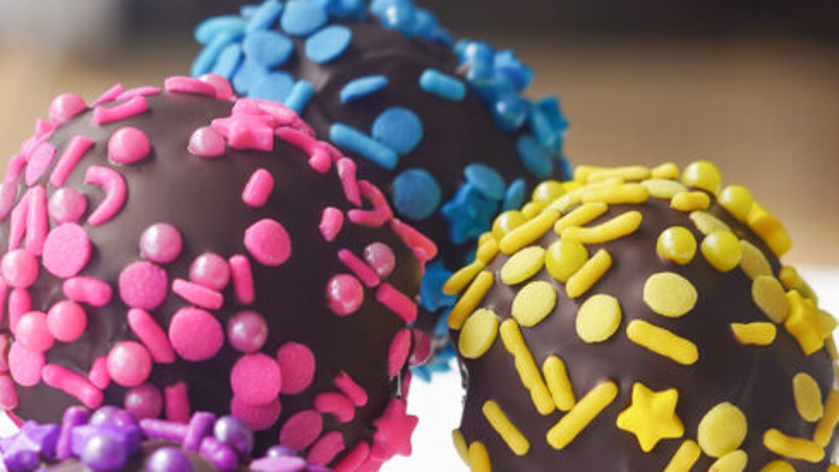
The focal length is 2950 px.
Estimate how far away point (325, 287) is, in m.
0.276
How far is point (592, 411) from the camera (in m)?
0.276
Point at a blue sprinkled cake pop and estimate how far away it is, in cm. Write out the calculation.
Position in the image: (397, 107)
Endpoints: (247, 4), (527, 194)
Size in the image = sqrt((527 - 247)^2 + (194 - 4)^2) = 338 px
Real size: about 3.6 cm
Depth = focal length * real size / size in the image = 2950 * 3.6 / 338 = 31.4 cm
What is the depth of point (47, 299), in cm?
27.7
